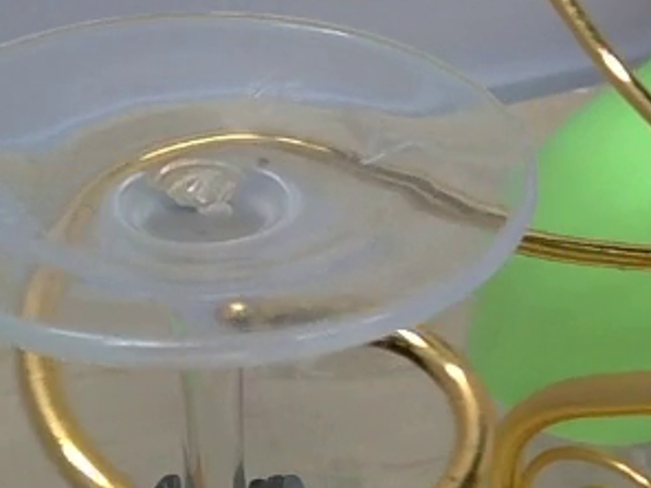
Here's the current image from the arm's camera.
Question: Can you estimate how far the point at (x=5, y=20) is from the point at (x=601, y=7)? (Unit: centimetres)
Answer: Approximately 42.9 centimetres.

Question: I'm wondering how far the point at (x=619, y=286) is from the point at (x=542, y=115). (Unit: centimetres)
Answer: Approximately 44.6 centimetres.

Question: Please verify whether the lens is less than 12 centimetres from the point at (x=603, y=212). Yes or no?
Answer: No.

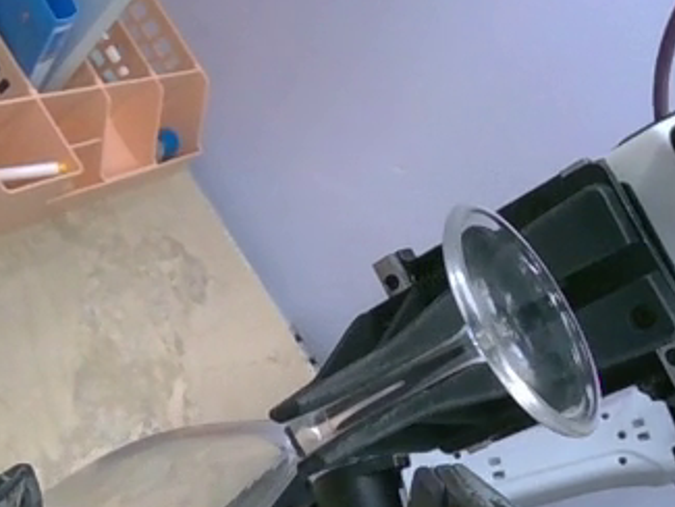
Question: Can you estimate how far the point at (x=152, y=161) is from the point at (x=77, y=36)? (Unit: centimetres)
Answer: Approximately 18.3 centimetres.

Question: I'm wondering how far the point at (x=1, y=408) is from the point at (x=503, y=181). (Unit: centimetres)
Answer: Approximately 50.1 centimetres.

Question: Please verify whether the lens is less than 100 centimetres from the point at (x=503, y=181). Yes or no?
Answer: Yes.

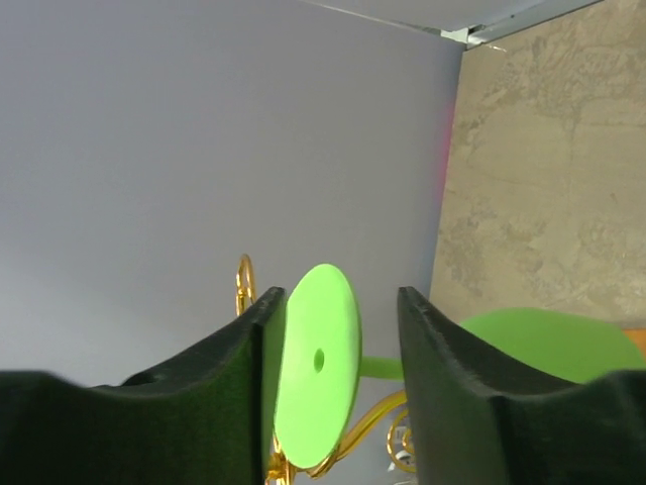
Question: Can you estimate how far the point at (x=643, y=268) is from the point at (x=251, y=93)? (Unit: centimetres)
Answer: Approximately 48.7 centimetres.

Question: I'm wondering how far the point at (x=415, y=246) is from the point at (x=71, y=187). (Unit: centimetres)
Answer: Approximately 48.3 centimetres.

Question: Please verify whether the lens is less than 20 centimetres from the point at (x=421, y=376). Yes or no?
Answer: Yes.

